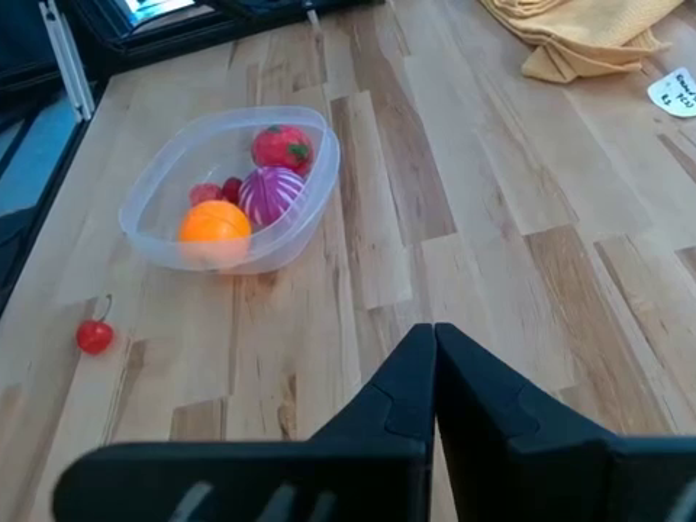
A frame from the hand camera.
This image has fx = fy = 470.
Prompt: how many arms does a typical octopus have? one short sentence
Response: A typical octopus has eight arms.

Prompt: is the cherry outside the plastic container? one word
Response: Yes

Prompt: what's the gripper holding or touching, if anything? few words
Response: Nothing, it's empty

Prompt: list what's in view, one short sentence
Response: A clear plastic container with toy-like produce in it, a small red cherry, a yellow cloth, a white tag with writing and a black gripper on a wooden surface.

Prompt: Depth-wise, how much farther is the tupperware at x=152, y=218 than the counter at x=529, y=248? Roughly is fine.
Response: About 11 centimetres.

